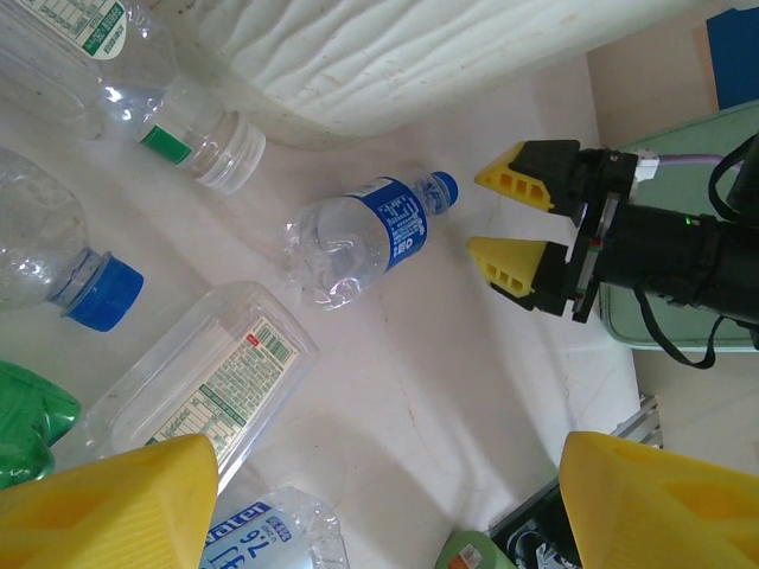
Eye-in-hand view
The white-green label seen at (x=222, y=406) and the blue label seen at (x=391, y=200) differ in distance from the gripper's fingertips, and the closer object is the white-green label.
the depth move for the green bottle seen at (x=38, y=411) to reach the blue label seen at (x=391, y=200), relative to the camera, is farther
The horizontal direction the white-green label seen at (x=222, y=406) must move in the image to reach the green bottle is left.
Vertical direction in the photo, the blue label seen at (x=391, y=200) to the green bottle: down.
